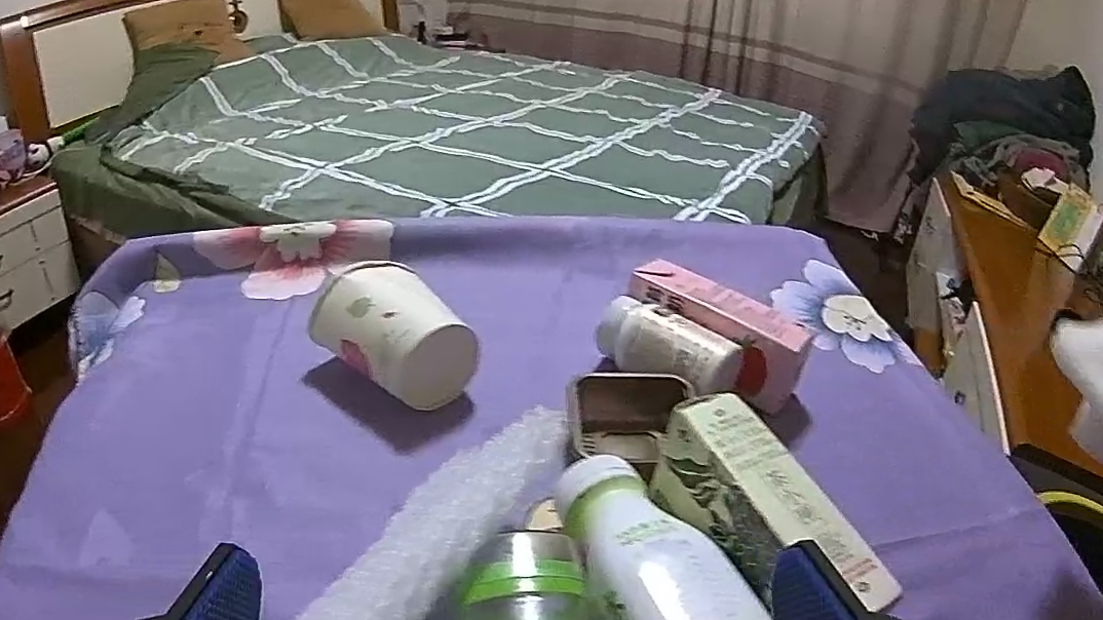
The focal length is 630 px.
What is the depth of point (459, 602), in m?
0.214
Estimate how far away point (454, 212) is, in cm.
100.2
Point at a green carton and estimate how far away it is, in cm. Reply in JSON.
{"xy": [771, 495], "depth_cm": 21.8}
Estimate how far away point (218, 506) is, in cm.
29.0
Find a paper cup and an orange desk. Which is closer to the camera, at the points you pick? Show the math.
Paper cup: pixel (396, 336), depth ≈ 33.4 cm
Orange desk: pixel (1018, 279), depth ≈ 105.5 cm
Comparison: 33.4 < 105.5
Closer to the camera: paper cup
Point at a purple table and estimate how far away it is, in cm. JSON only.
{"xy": [176, 423], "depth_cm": 33.5}
